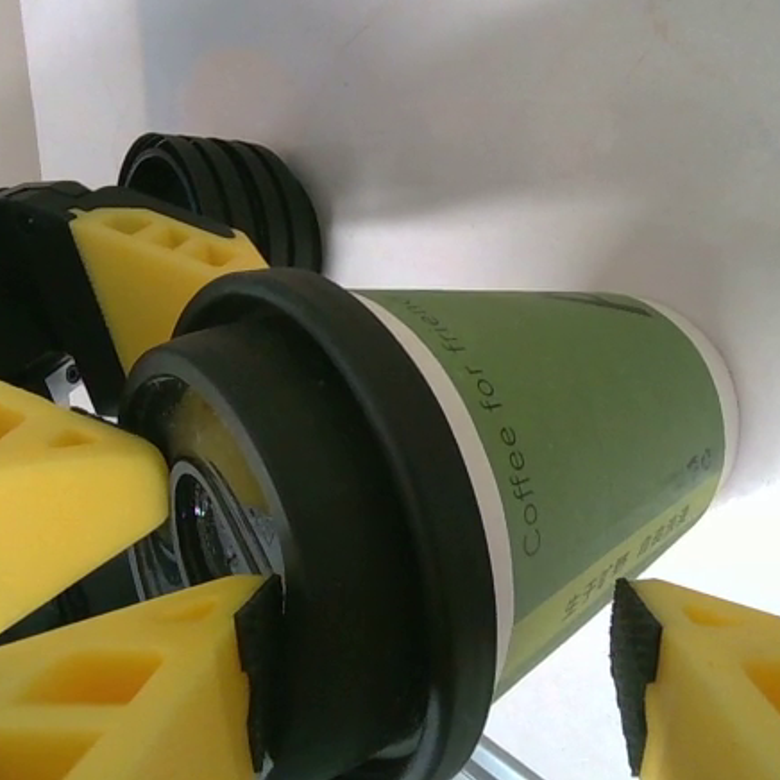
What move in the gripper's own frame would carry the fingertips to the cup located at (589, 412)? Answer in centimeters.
2.3 centimetres to the right / 1.2 centimetres up / 3.2 centimetres forward

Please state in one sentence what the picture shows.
The picture shows a green coffee cup with a black lid lying on a pale surface, surrounded by yellow and black gripper parts, with a black ribbed object behind it.

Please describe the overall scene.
A green paper cup with a black lid lies on its side on a pale surface, with the words "Coffee for friend" partly visible along its side. A black ribbed cylindrical object is behind it. Yellow gripper parts with black pads extend into the view from the left and the lower right.

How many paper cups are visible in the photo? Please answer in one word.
One

